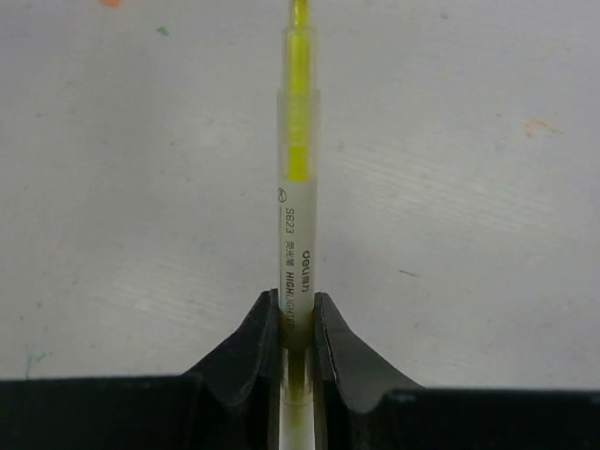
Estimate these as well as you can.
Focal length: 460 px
(1) How far is the point at (361,313) from me, looking through this camera?
Solution: The point at (361,313) sits about 0.26 metres away.
(2) Please tell me the depth of the point at (259,186) as seen from the camera.
Solution: Close to 0.27 metres.
(3) Depth to the point at (9,32), please.
Solution: Close to 0.29 metres.
(4) What's the z-distance of the point at (504,234) from the camera?
Solution: Its depth is about 0.25 metres.
(5) I need to know if the point at (202,315) is closer than 0.2 metres to the camera. Reply YES or NO.
Solution: NO
(6) Where along the depth axis is the point at (14,178), counting from the camera?
Solution: It's roughly 0.29 metres from the lens.
